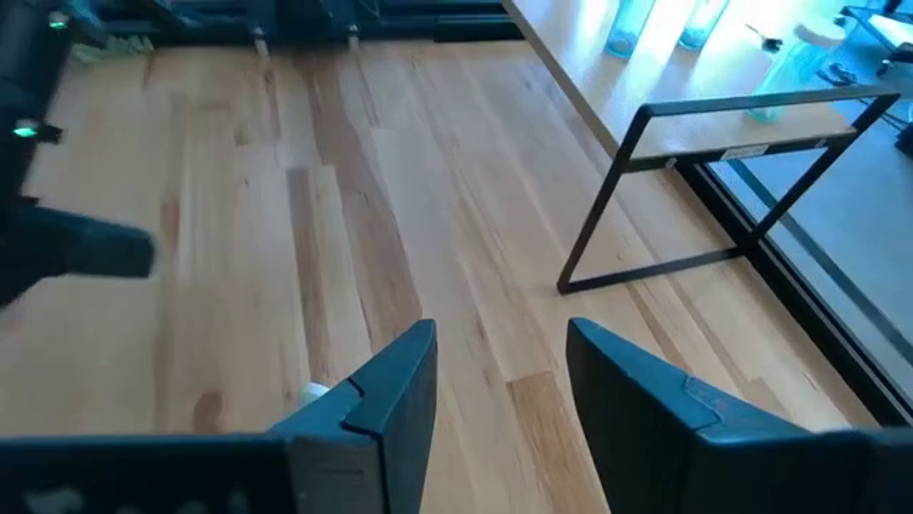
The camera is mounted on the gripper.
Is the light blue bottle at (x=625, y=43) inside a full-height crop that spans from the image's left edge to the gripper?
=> no
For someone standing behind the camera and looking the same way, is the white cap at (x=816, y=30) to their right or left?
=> right
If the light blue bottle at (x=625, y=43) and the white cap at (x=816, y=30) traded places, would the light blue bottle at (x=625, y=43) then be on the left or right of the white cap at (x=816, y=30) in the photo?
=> right
